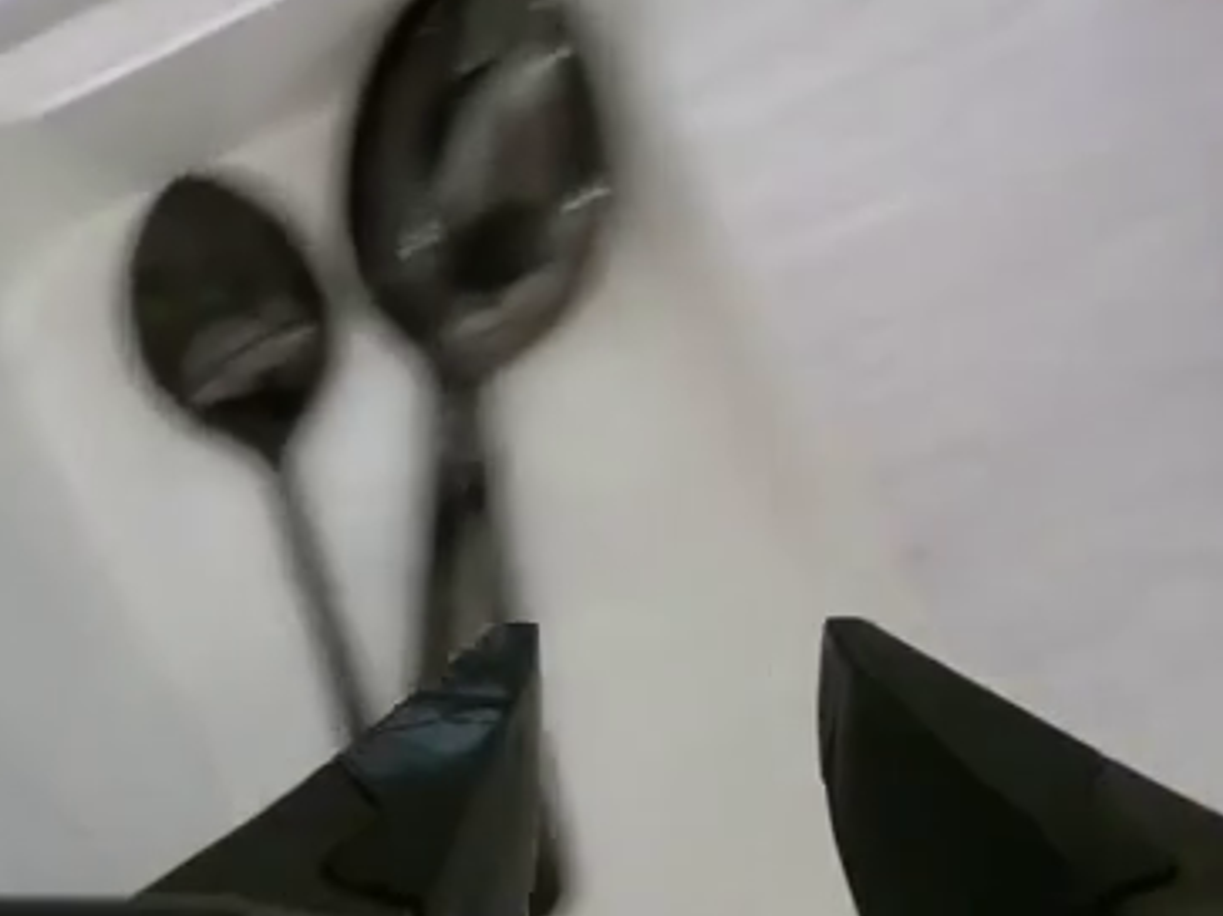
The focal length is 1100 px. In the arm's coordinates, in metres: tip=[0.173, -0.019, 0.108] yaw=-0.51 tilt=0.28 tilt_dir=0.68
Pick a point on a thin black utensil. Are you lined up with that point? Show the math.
Thin black utensil: pixel (230, 311)
Spot straight below the gripper: (556, 527)
Gap right in the picture ≈ -0.064 m
Gap up in the picture ≈ 0.043 m
Picture right, in the arm's axes = (cos(yaw), sin(yaw)) = (cos(-0.51), sin(-0.51)) = (0.873, -0.488)
Picture up, in the arm's axes = (-sin(yaw), cos(yaw)) = (0.488, 0.873)
Move = gap right × picture right + gap up × picture up = -0.064 × (0.873, -0.488) + 0.043 × (0.488, 0.873) = (-0.035, 0.069) m
New position = tip + move = (0.173, -0.019) + (-0.035, 0.069) = (0.138, 0.050) m
Distance to move = √((-0.035)² + 0.069²) = 0.077 m
Lined up (within 0.02 m)? 0.077 ≥ 0.02, so no
